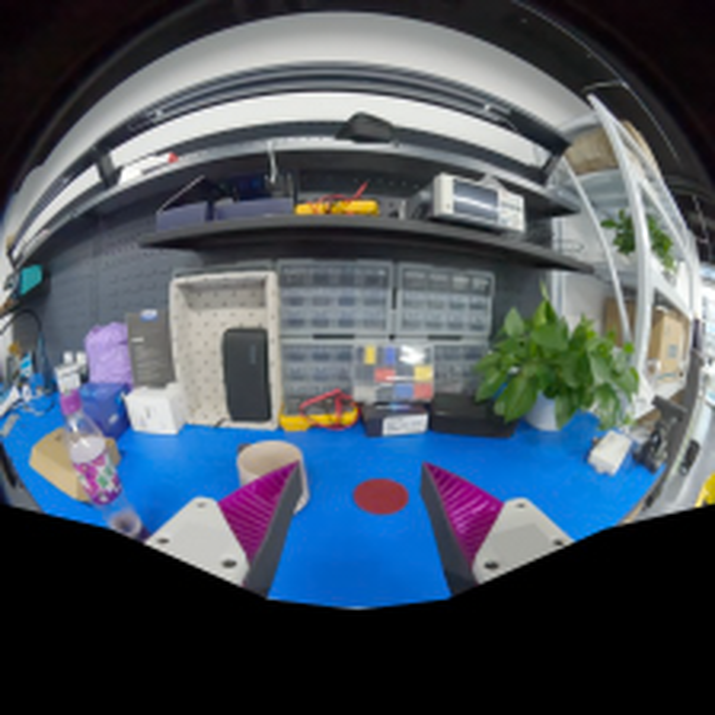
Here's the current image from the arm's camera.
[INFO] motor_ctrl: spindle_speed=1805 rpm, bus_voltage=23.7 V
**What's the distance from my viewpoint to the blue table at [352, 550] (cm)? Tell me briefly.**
Measured from the camera, the blue table at [352, 550] is 30.0 centimeters away.

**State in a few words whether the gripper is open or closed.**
It is open.

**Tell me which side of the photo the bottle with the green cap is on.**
The bottle is on the left, but its cap is purple-pink, not green.

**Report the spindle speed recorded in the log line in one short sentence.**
The spindle speed recorded is 1805 rpm.

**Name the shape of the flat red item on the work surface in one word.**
Circle

